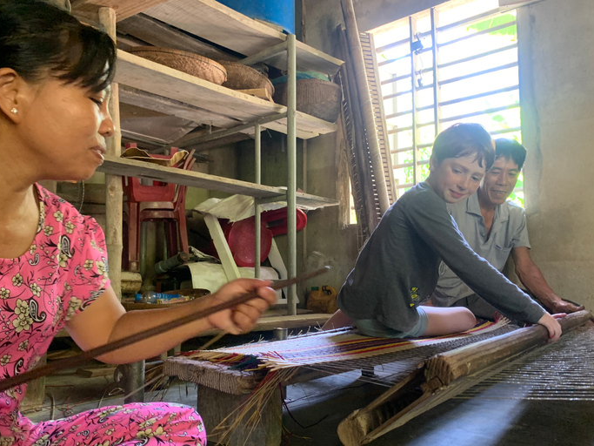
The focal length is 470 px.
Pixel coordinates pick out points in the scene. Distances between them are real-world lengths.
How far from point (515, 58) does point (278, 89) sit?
73.7 inches

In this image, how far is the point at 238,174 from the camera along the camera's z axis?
5273mm

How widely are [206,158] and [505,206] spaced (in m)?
3.16

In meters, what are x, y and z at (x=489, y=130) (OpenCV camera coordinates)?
(1.44, -0.69, 3.48)

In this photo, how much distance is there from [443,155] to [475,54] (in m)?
1.86

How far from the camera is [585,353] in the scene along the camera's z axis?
72.4 inches

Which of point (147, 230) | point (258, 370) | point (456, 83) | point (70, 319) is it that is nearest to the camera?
point (70, 319)

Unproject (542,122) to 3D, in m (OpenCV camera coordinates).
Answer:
(1.72, -0.71, 3.26)

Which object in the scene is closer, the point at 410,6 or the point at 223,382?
the point at 223,382

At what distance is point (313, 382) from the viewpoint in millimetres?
2856

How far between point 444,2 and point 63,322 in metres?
3.78

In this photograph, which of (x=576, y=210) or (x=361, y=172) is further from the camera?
(x=361, y=172)

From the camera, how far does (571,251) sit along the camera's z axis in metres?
3.12

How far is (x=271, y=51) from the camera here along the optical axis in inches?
147

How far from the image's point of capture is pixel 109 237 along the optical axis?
2347 millimetres

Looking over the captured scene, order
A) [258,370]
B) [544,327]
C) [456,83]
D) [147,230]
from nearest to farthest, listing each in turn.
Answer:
[258,370], [544,327], [456,83], [147,230]

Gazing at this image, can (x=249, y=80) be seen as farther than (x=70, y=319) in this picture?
Yes

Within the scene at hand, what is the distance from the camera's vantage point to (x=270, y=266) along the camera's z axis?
4.60m

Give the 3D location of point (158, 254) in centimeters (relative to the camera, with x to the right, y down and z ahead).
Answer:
(-133, 31, 453)

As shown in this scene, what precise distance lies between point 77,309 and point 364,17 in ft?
13.0

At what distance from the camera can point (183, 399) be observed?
2480mm

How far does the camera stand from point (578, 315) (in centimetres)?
250

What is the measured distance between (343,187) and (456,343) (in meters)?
2.61
